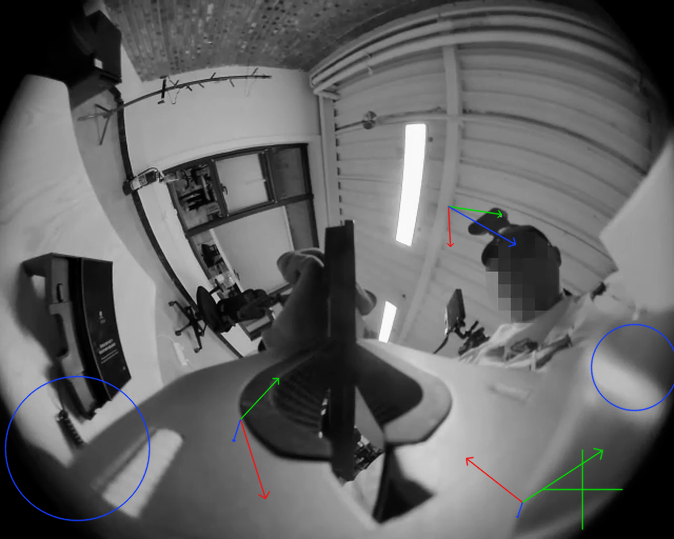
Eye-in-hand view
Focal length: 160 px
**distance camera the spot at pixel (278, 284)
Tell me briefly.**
Somewhere near 3.05 m.

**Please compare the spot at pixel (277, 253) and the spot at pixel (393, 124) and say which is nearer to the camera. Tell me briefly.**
Going with the spot at pixel (393, 124).

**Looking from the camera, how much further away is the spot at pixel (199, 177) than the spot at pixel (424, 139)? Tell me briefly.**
Looks like 0.54 m.

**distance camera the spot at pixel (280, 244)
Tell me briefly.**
Estimated at 2.77 m.

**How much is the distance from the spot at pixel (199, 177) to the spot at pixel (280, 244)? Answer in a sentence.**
They're about 1.66 m apart.

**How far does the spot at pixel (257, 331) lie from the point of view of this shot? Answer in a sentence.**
I'd say 3.20 m.

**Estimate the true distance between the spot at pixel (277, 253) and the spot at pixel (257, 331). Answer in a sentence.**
It's about 1.90 m.

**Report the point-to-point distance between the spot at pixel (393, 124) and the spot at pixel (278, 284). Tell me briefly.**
Looks like 3.17 m.

